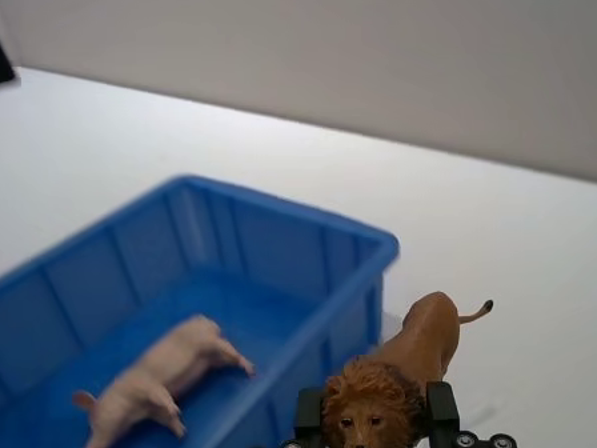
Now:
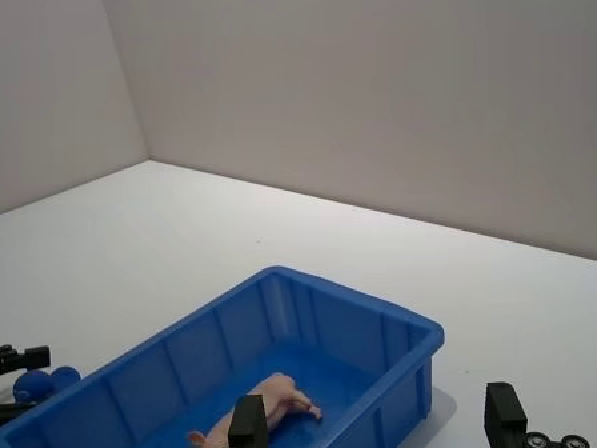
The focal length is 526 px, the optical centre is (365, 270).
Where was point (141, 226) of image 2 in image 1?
[11, 142]
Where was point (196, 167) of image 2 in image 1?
[79, 76]
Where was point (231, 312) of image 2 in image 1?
[131, 232]
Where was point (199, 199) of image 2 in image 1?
[84, 111]
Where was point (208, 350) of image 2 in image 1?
[105, 279]
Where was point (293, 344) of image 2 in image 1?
[213, 271]
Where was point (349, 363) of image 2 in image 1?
[282, 288]
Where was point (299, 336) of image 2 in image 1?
[219, 261]
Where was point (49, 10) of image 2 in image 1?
out of view
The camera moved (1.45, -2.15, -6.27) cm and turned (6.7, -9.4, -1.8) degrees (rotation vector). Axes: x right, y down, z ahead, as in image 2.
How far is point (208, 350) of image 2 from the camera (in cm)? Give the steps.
Match in image 1: (105, 279)
Lens distortion: small
With the camera's turn undone = (105, 279) rotated by (-6.7, 9.4, 1.8) degrees = (203, 332)
Disparity in y = 332 − 350 = -18 px
Pixels from centre = 332 − 270 = 62 px
Depth = (focal length × move down − pixels from centre × move ahead) / disparity = (526 × (-2.15) − 62 × (-6.27)) / (-18) = (-1130.9 − (-388.74)) / (-18) = -742.16 / (-18) = 41.2 cm
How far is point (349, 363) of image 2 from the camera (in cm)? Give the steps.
Match in image 1: (282, 288)
Lens distortion: small
With the camera's turn undone = (282, 288) rotated by (-6.7, 9.4, 1.8) degrees = (367, 348)
Disparity in x = 367 − 349 = 18 px
Pixels from centre = 367 − 365 = 2 px
Depth = (focal length × move right − pixels from centre × move ahead) / disparity = (526 × 1.45 − 2 × (-6.27)) / 18 = (762.7 − (-12.54)) / 18 = 775.24 / 18 = 43.1 cm
